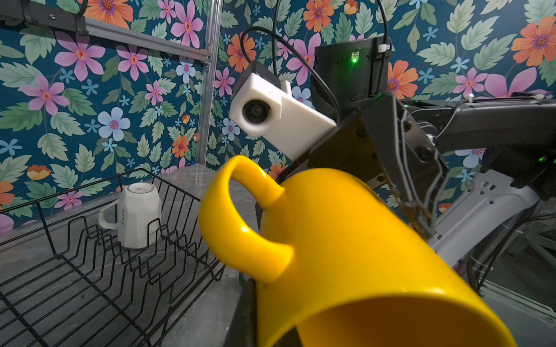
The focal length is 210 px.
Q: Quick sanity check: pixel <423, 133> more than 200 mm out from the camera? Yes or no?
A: no
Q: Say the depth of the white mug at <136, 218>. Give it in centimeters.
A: The depth is 38.4 cm.
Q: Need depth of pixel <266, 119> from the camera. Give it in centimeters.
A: Somewhere near 16.3 cm.
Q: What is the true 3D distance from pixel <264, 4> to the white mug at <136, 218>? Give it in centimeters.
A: About 69.6 cm, straight-line.
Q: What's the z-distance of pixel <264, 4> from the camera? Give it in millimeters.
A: Maybe 673 mm.
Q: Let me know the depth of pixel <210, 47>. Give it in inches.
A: About 29.3 in.
